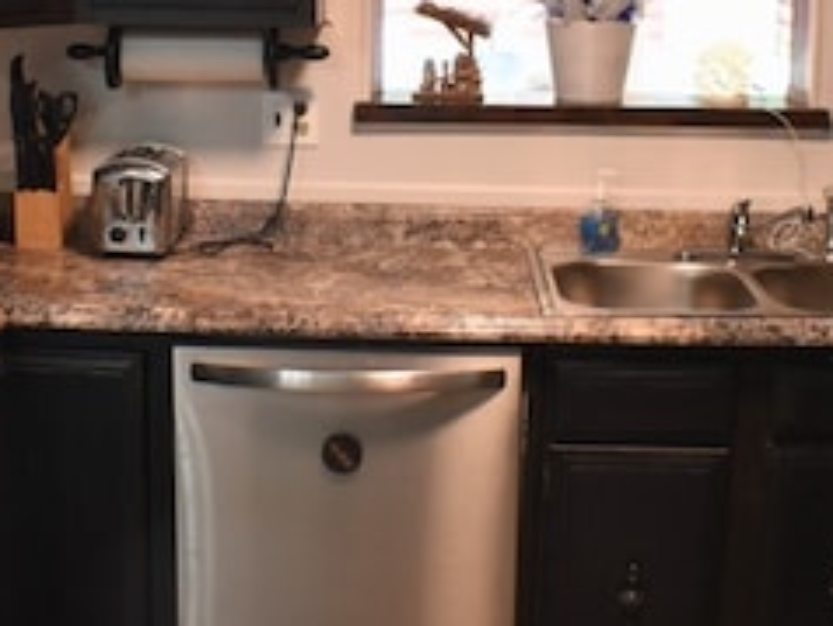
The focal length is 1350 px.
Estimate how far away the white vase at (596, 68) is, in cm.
286.1
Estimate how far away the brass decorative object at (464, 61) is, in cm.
291.2
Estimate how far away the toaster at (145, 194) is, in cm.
265.0
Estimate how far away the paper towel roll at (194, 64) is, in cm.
280.3
